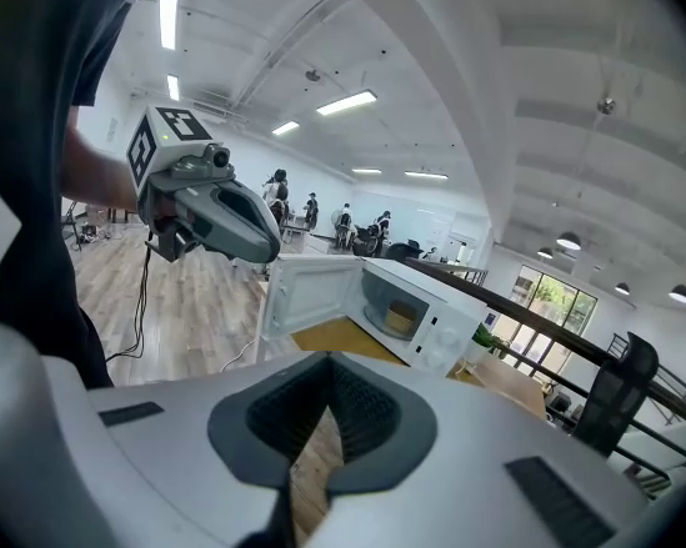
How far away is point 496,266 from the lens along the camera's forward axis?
505.1cm

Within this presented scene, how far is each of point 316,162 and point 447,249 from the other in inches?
184.66

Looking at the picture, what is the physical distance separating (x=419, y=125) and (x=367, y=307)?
432.1cm

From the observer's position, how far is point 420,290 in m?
0.537

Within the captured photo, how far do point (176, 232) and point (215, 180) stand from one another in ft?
0.228

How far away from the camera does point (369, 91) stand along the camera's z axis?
179.9cm

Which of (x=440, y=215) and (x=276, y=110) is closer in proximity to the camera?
(x=276, y=110)

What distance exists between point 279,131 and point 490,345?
5230 mm

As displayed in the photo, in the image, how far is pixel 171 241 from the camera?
15.4 centimetres

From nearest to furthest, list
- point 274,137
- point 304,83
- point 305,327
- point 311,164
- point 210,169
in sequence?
point 210,169 → point 305,327 → point 304,83 → point 274,137 → point 311,164

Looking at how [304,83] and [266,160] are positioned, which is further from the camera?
[266,160]

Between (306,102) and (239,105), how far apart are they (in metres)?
1.838

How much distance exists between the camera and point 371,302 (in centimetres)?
83.4

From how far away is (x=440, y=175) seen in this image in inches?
169.10

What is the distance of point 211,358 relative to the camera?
108.6 centimetres

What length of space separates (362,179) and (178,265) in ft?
19.621

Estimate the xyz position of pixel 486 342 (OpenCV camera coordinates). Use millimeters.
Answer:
(569, 281, 637)

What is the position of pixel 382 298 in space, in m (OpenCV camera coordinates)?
(0.176, 0.111, 0.825)

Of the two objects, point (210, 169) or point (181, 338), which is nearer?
point (210, 169)

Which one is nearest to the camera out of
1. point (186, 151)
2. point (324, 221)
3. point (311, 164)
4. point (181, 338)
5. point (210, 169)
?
point (186, 151)

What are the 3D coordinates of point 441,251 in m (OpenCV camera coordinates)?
(2.782, -0.599, 4.963)

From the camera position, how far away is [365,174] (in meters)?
6.039

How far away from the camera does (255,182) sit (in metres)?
4.442
